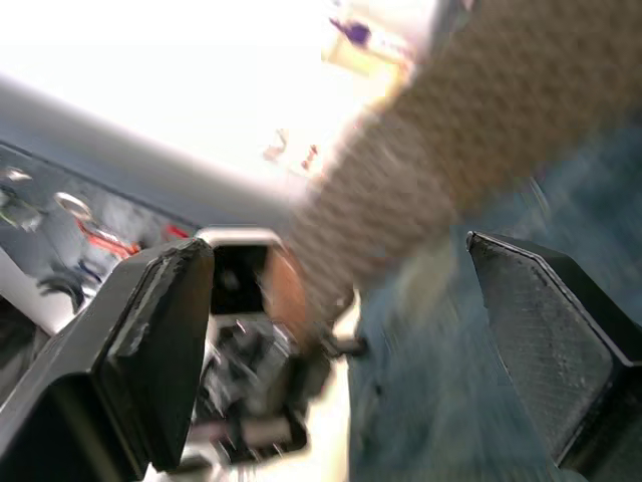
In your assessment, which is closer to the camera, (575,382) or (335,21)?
(575,382)

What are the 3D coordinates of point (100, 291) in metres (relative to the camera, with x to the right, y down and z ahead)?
(-0.039, 0.009, 0.067)

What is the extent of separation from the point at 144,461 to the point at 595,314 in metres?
0.077

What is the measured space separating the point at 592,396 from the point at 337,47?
71.3 cm

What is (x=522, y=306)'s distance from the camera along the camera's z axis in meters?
0.078

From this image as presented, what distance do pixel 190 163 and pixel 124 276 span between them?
84.4 centimetres

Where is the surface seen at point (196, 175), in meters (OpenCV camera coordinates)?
(-0.282, -0.138, 0.864)

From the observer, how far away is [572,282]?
0.067 meters

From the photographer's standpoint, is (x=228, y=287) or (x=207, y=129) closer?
(x=228, y=287)

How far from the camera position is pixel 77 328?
6.1 cm

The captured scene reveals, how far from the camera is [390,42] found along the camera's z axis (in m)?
0.654

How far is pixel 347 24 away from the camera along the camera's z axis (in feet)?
2.131

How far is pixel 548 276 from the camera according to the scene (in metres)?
0.070

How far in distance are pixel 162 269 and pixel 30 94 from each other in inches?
39.92

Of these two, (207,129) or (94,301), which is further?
(207,129)

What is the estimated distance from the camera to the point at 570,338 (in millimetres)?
64

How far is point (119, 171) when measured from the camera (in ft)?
2.847
